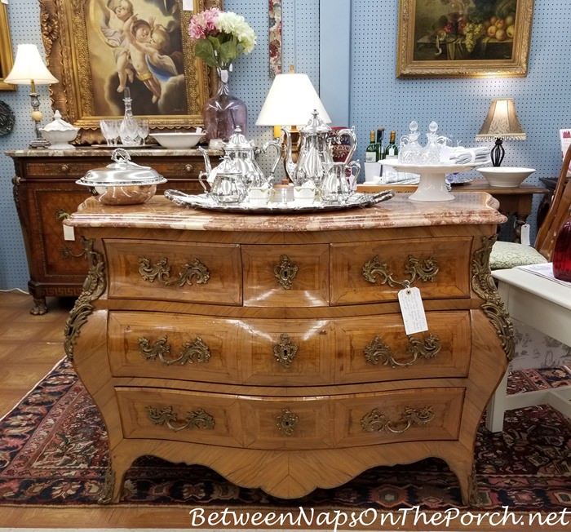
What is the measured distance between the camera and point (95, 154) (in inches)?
154

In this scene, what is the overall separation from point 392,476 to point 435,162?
1314mm

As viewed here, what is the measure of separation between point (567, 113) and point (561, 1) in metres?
0.85

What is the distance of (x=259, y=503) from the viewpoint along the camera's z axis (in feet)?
6.92

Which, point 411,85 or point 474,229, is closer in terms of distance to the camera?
point 474,229

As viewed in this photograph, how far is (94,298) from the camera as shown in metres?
1.94

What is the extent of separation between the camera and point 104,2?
417 centimetres

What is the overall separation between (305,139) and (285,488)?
1329 mm

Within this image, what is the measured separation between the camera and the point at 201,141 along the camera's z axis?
4289 mm

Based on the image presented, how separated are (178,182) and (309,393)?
249 centimetres

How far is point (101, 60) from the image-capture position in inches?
168

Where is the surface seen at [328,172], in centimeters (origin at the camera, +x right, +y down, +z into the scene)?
(16, -35, 199)

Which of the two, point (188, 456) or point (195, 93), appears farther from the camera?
point (195, 93)

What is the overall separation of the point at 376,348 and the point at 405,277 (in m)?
0.27

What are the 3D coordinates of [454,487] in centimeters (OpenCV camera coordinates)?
(70, 91, 218)

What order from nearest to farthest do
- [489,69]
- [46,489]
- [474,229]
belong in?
[474,229], [46,489], [489,69]

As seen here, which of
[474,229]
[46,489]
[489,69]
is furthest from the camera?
[489,69]

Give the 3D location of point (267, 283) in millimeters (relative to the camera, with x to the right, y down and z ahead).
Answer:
(-64, 61, 1837)

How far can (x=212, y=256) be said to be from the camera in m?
1.84

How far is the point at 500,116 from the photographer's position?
4.03m

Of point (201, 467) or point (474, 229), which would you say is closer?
point (474, 229)

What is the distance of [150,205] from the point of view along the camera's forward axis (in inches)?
82.2

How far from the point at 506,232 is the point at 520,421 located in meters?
2.11
